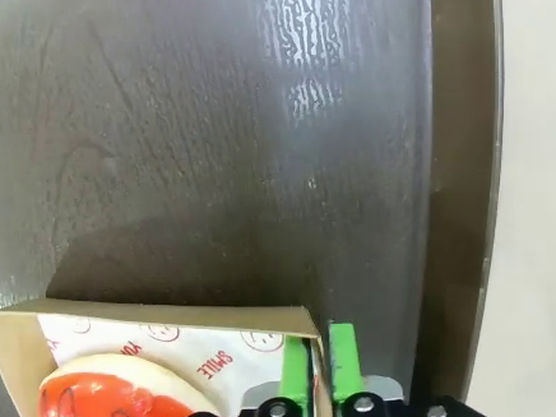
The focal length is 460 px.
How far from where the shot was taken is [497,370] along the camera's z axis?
1.525ft

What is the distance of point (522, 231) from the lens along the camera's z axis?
1.366 feet

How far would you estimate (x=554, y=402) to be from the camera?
482mm

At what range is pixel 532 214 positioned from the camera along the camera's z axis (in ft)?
1.350

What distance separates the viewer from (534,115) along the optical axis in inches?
15.11

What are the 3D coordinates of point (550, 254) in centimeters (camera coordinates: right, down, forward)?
(28.4, 4.7, 42.3)

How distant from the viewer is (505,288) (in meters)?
0.434

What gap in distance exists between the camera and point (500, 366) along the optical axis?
0.463 meters

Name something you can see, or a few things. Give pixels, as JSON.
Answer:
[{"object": "cardboard carton", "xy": [177, 320]}]

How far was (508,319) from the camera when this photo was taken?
44.5 centimetres

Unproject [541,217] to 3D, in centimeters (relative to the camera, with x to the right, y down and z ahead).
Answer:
(26.4, 0.8, 41.2)
